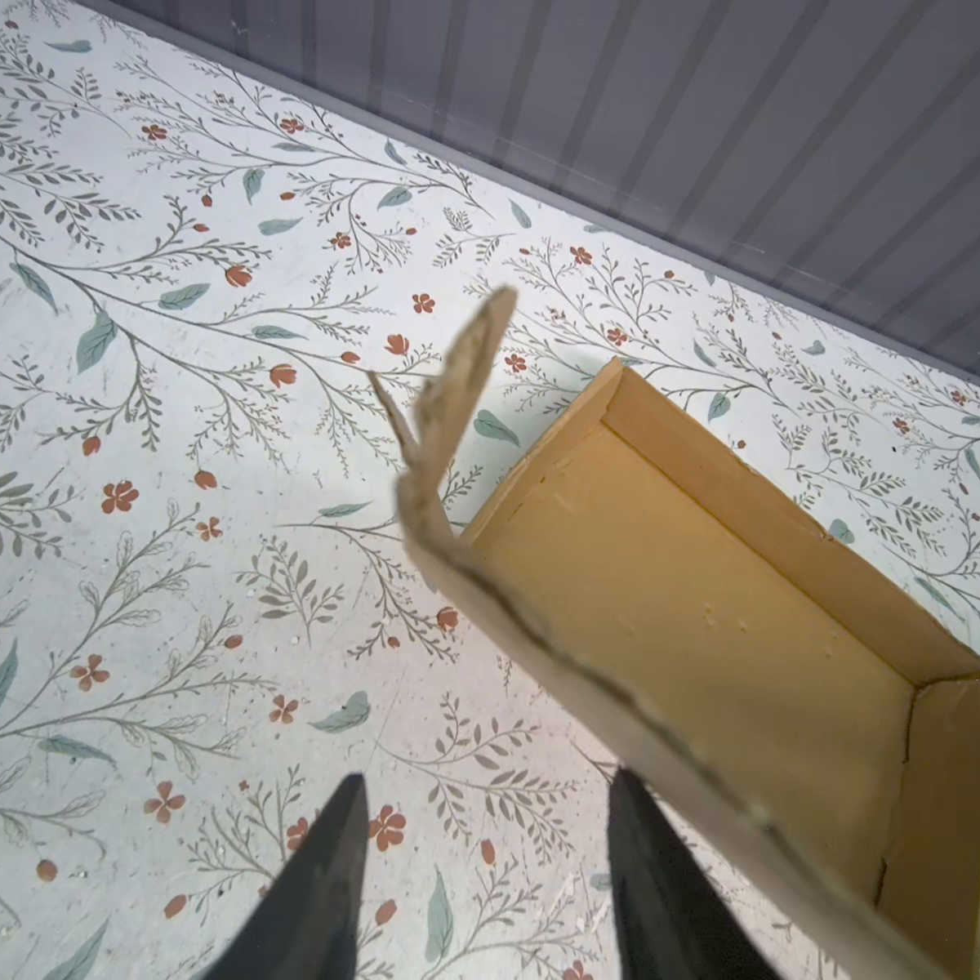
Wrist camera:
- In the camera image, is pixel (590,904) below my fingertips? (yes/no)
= Yes
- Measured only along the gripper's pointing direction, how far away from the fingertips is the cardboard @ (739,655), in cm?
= 18.8
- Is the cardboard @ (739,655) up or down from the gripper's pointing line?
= down
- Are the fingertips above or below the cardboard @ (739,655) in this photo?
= Below
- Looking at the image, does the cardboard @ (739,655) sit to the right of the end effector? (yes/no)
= Yes
